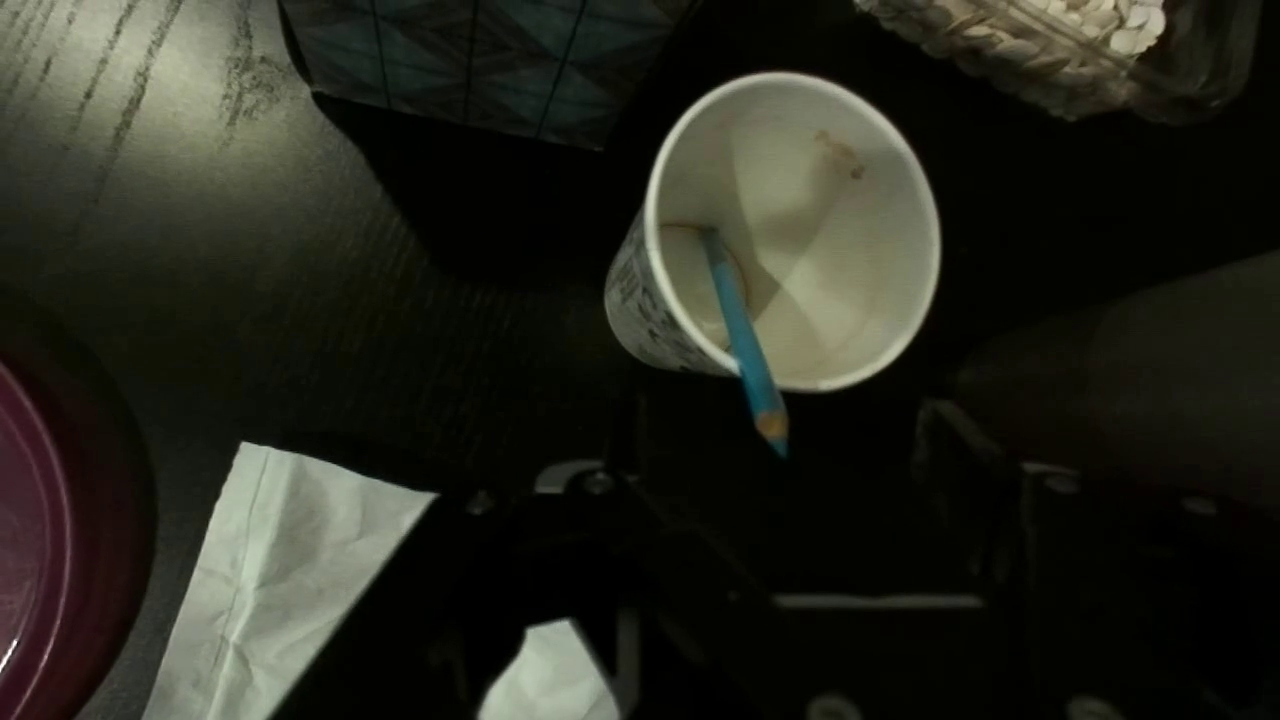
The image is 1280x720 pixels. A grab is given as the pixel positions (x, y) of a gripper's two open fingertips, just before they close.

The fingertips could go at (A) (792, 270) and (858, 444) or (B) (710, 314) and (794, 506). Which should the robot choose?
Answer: A

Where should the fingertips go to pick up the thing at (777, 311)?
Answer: [[663, 360], [946, 291]]

